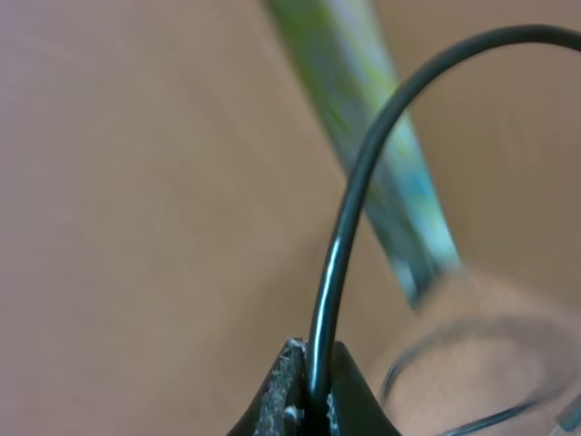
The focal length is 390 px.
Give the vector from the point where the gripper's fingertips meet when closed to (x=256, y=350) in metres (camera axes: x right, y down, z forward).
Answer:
(-0.031, 0.058, 0.182)

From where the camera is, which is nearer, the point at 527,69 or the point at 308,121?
the point at 527,69

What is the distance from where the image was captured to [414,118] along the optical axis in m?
0.291

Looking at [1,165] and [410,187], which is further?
[410,187]

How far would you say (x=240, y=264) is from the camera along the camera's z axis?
25.2cm

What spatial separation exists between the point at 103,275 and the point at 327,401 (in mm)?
171

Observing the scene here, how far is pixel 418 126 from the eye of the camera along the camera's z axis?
294mm

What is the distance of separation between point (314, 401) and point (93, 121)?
0.554ft

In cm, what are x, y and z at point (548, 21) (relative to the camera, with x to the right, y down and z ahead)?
(12.4, -9.5, 17.7)

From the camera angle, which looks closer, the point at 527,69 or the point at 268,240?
the point at 527,69

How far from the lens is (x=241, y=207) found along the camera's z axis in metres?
0.242

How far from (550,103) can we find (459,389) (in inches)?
9.37

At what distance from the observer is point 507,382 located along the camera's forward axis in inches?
11.99

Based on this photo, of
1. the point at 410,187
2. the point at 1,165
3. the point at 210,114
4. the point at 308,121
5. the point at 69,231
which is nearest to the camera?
the point at 1,165

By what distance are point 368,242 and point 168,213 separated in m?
0.168

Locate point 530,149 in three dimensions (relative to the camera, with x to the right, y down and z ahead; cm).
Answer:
(15.1, -4.3, 23.4)

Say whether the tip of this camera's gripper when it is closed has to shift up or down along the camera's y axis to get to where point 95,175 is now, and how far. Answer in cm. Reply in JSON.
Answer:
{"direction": "up", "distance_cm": 5.5}

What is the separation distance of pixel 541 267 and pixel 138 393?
308mm

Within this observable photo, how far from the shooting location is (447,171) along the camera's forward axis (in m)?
0.307

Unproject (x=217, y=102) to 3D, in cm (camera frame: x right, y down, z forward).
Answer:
(-3.9, -6.3, 21.7)

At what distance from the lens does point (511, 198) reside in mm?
276

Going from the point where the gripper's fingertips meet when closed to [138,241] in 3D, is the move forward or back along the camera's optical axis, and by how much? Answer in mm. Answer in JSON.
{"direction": "forward", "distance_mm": 117}

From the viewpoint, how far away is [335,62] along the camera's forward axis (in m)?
0.258

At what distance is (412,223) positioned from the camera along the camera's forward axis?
354 millimetres

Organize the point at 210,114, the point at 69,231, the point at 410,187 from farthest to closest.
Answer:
the point at 410,187 > the point at 210,114 > the point at 69,231

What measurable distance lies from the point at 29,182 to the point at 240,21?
129 millimetres

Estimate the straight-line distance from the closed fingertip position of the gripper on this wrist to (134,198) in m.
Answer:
0.147
